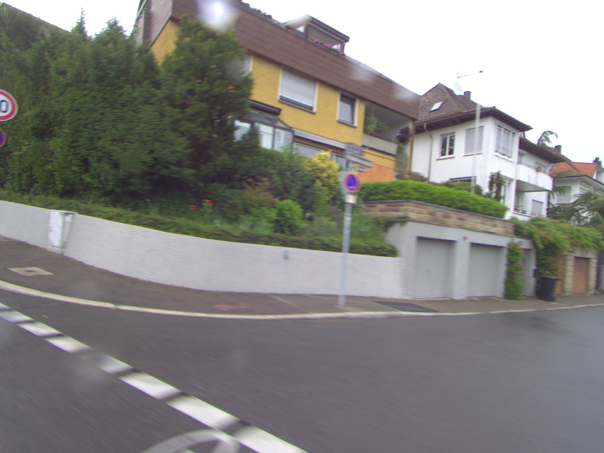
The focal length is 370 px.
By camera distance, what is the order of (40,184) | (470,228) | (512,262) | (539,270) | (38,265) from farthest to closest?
(539,270)
(512,262)
(470,228)
(40,184)
(38,265)

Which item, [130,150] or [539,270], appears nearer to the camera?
[130,150]

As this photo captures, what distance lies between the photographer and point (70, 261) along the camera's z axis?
340 inches

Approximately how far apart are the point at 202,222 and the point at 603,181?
53047 millimetres

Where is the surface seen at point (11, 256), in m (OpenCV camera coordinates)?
(-6.33, 0.63, 8.31)

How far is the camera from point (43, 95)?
412 inches

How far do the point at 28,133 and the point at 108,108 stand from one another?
13.9 ft

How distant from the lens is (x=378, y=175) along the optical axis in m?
19.6

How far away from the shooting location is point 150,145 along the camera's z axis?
8439 mm

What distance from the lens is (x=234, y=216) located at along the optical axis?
10.3 metres

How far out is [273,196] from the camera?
1052cm

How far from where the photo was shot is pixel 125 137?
8.71 metres

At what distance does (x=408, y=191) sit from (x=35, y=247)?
10772 millimetres

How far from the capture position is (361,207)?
13.6m

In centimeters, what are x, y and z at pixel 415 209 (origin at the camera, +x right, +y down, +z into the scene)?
(372, -53, 1206)

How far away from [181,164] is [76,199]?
4.30 metres

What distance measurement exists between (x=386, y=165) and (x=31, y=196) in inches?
606

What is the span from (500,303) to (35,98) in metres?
16.4

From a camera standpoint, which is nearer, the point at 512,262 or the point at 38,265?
the point at 38,265

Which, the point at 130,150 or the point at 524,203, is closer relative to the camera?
the point at 130,150

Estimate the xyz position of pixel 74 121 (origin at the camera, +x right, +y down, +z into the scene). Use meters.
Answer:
(-5.63, -2.50, 9.49)

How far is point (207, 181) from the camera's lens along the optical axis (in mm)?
10106

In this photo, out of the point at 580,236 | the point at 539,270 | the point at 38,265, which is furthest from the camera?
the point at 580,236
